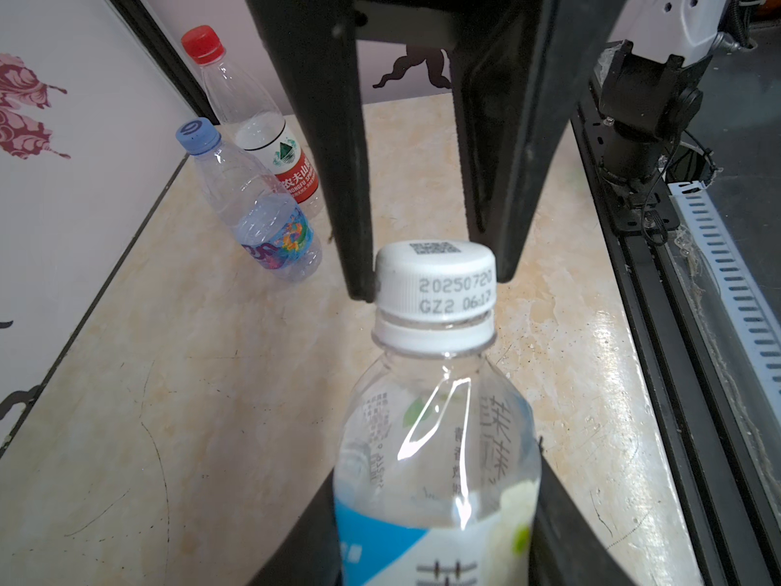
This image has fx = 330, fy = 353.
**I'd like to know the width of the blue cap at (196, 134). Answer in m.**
Around 0.031 meters

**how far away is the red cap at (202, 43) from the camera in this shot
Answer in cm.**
Around 31.1 centimeters

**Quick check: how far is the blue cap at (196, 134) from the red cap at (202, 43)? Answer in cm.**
Around 9.4 centimeters

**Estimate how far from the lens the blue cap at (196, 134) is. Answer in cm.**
Around 28.8 centimeters

